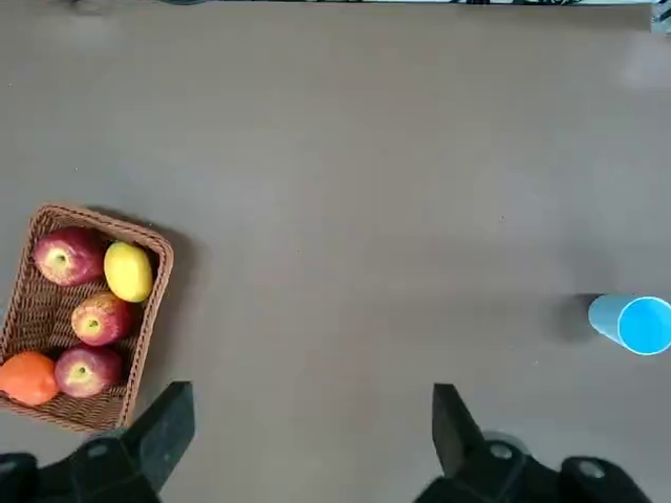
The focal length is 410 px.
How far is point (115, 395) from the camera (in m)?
0.605
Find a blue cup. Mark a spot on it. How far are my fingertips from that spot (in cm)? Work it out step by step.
Where the fingertips would meet: at (315, 389), depth ≈ 15.6 cm
Blue cup: at (636, 322), depth ≈ 53.8 cm
Forward = object depth - fingertip depth = 53.8 - 15.6 = 38.2 cm
Right of the fingertips ≈ 40.8 cm
Down from the fingertips ≈ 3.6 cm
Distance = √(forward² + right² + down²) = √(38.2² + 40.8² + 3.6²) = 56.0 cm
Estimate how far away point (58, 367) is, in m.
0.537
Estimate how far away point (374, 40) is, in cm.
57.6
